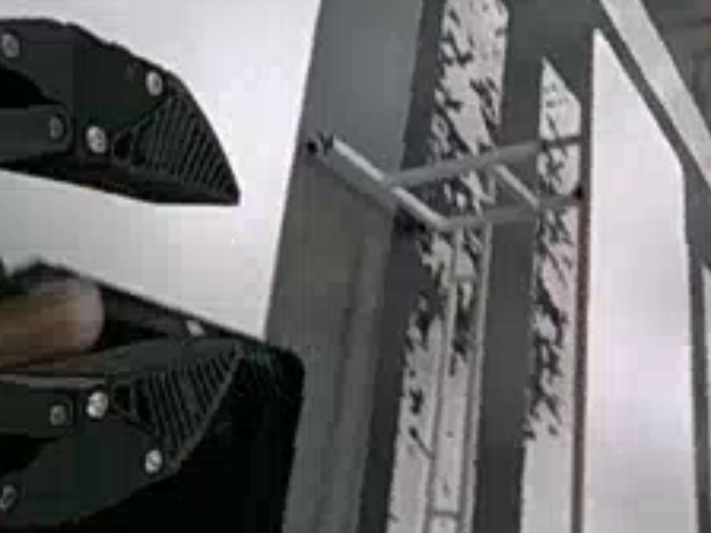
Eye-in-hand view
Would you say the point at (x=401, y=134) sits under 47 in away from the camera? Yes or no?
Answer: No
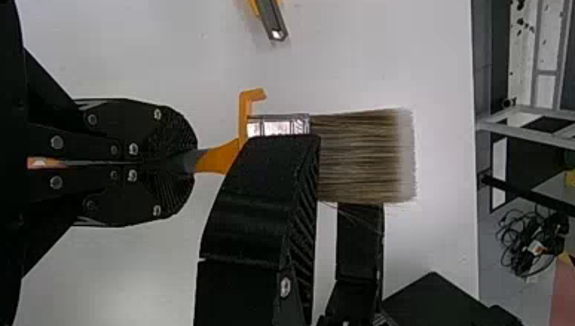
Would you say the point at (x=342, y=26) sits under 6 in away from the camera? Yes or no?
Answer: No
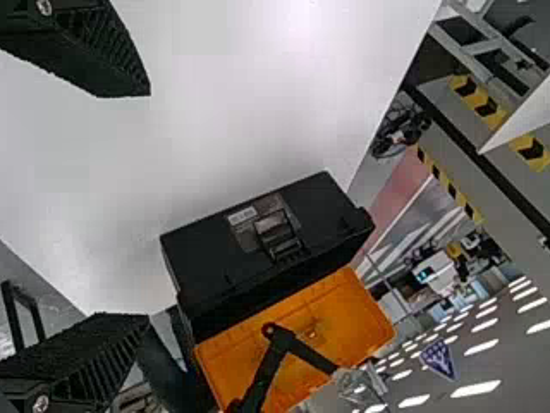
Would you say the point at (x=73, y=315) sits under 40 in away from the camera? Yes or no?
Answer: No
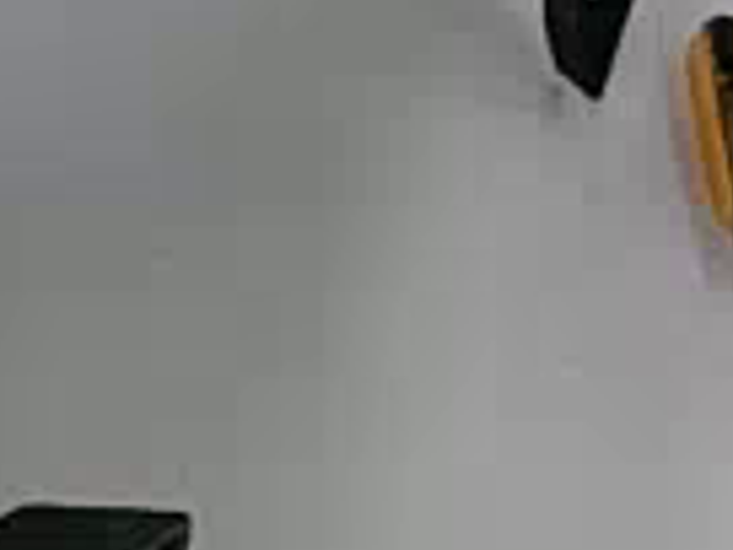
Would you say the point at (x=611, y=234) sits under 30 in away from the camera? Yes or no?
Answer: Yes
